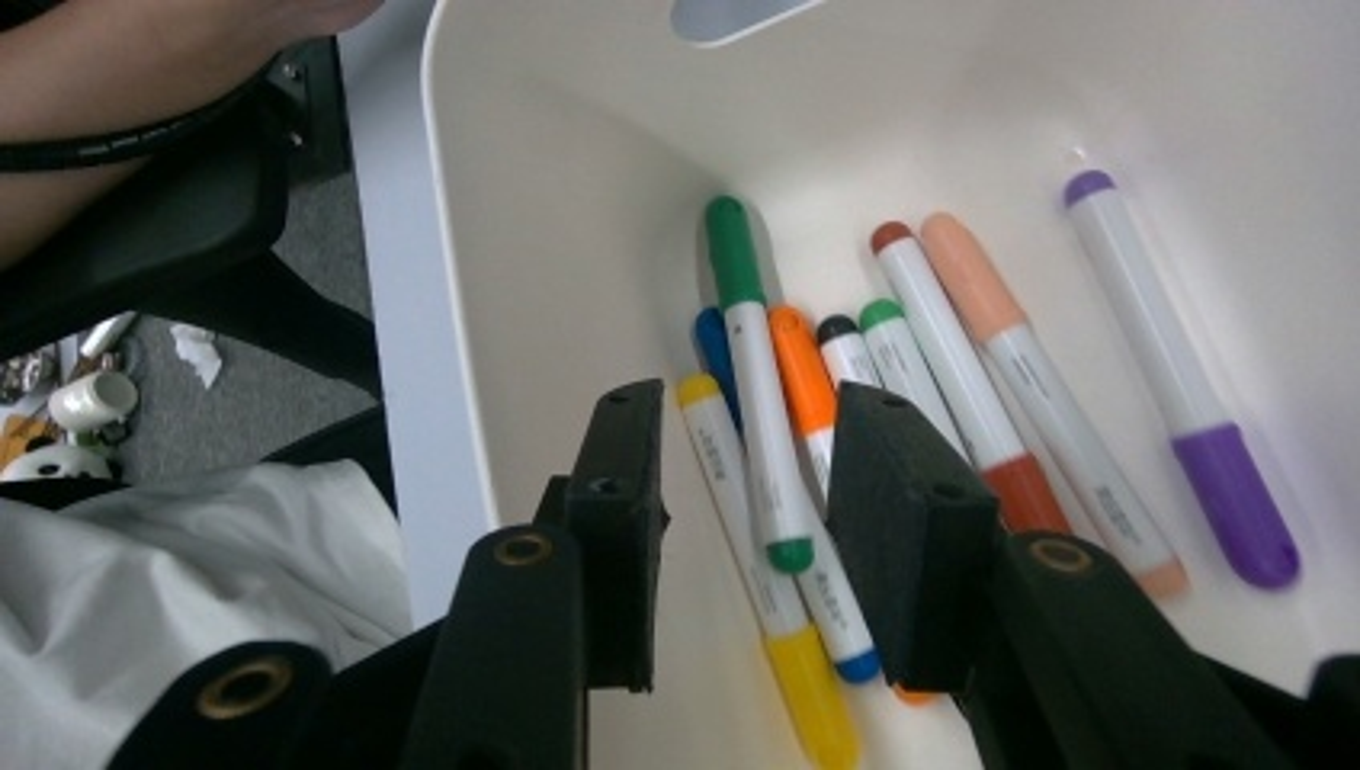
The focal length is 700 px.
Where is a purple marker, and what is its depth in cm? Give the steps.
Location: (1178, 412)
Edges: (1075, 179), (1281, 592)
Size in the image = √((1281 − 1075)² + (592 − 179)²) = 462 px
True size ≈ 13.3 cm
Distance from the camera = focal length × true size ÷ size in the image = 700 × 13.3 ÷ 462 = 20.2 cm
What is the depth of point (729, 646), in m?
0.207
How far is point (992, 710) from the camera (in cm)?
7.1
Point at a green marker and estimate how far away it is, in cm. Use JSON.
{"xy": [748, 370], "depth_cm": 23.7}
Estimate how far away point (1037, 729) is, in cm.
6.5
